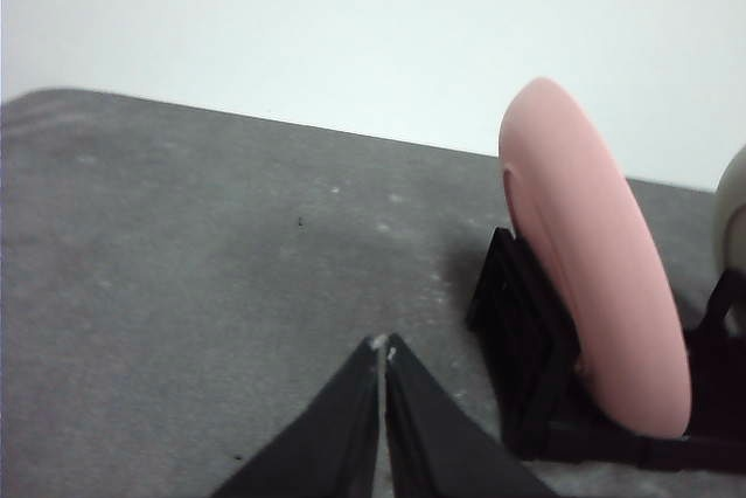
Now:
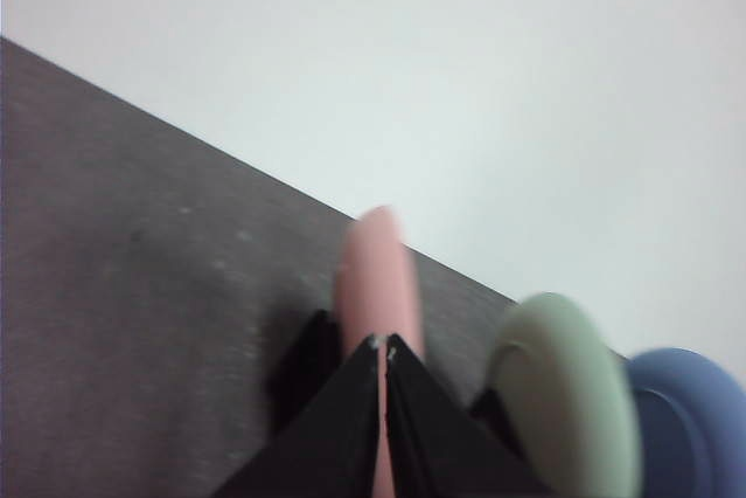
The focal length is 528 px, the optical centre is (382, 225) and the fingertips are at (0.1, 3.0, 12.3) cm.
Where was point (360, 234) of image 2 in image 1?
[518, 113]
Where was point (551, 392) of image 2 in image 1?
out of view
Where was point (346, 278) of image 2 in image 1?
[518, 179]
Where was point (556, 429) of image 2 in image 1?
out of view
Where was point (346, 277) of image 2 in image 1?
[517, 178]
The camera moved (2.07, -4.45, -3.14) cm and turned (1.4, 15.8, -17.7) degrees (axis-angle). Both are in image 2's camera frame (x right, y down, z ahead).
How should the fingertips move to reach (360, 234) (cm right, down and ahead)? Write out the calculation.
Match in image 1: (518, 113)
Lens distortion: small
Without the rotation = (518, 113) rotated by (-1.4, -15.8, 17.7) degrees = (396, 153)
Parallax in y = 153 − 234 = -81 px
Pixels from centre = 153 − 225 = -72 px
Depth = (focal length × move down − pixels from centre × move ahead) / parallax = (528 × (-4.45) − (-72) × (-3.14)) / (-81) = (-2349.6 − 226.08) / (-81) = -2575.68 / (-81) = 31.8 cm
Right of the camera = (x − centre x) × depth / focal length = (360 − 382) × 31.8 / 528 = -1.3 cm
Down from the camera = (y − centre y) × depth / focal length = (234 − 225) × 31.8 / 528 = 0.5 cm
Offset = (right, down, depth) − fingertips = (-1.3, 0.5, 31.8) − (0.1, 3.0, 12.3) = (-1.4, -2.5, 19.5) cm
If I closed now, would that point be between the fingertips? no
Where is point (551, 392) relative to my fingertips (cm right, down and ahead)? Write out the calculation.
Match in image 1: out of view, so can't triangulate
Depth ≈ 35.2 cm
Right of the camera = (x − centre x) × depth / focal length = (551 − 382) × 35.2 / 528 = 11.3 cm
Down from the camera = (y − centre y) × depth / focal length = (392 − 225) × 35.2 / 528 = 11.1 cm
Offset = (right, down, depth) − fingertips = (11.3, 11.1, 35.2) − (0.1, 3.0, 12.3) = (11.2, 8.1, 22.9) cm
If I closed now, would that point be between the fingertips? no
